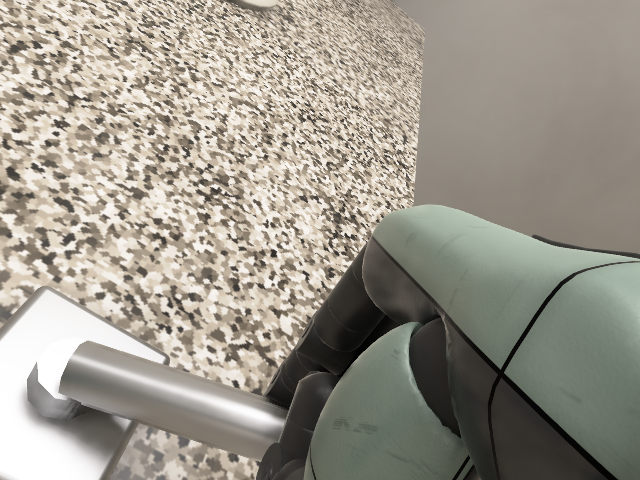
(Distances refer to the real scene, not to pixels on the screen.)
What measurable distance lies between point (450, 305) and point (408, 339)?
0.033 feet

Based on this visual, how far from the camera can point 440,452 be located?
0.275 feet

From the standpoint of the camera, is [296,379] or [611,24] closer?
[296,379]

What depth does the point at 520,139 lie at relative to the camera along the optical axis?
141.5cm

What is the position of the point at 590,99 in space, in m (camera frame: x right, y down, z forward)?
(0.686, -0.356, 1.323)

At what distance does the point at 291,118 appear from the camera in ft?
1.54

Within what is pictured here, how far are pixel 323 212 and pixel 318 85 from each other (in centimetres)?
20.4

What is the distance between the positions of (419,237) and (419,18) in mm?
1310

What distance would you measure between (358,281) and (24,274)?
6.48 inches

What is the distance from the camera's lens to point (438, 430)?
83 millimetres

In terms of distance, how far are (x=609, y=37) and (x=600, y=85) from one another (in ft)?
0.38

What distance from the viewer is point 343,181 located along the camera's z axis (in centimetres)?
45.4

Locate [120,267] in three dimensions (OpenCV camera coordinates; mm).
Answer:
(-101, 14, 264)

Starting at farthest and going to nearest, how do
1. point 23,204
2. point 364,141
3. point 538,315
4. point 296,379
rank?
point 364,141 → point 23,204 → point 296,379 → point 538,315

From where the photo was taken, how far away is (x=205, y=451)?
0.23 meters

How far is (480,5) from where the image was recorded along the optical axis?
4.078ft

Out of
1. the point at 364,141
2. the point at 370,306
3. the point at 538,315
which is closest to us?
the point at 538,315

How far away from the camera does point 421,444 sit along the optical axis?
84mm

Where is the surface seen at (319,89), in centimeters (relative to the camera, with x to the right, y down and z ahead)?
(-0.1, -15.8, 54.7)

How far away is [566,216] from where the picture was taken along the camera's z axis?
5.002 feet

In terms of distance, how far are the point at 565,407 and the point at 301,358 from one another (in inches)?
4.49

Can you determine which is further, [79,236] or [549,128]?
[549,128]
